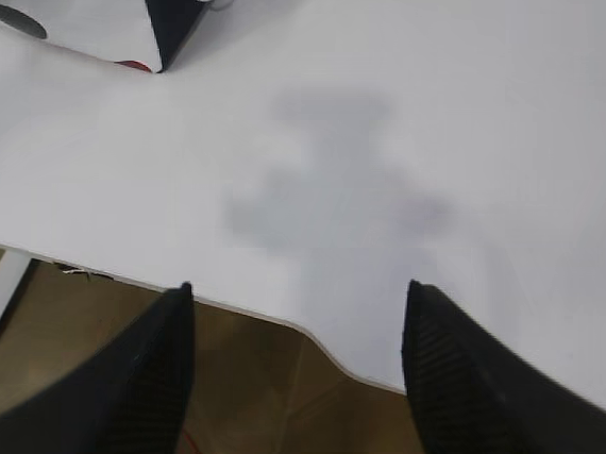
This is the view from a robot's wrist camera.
<question>Give me the difference in range between the surface at x=296, y=407 and the surface at x=460, y=22, the first being farther. Roughly is fine.</question>
<answer>24 in</answer>
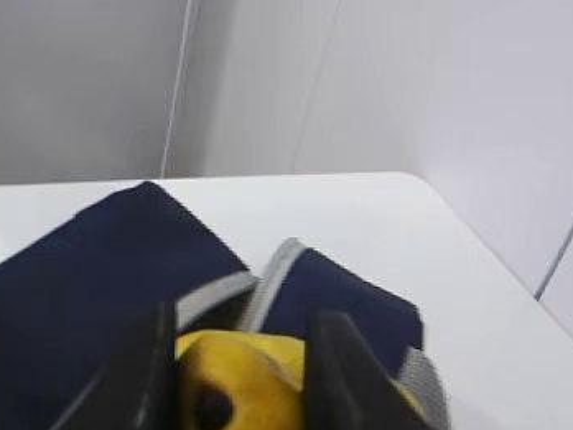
<question>Give me the difference in range between the surface at x=364, y=198 and the surface at x=514, y=160, the first being farther. Roughly is fine.</question>
<answer>4 in</answer>
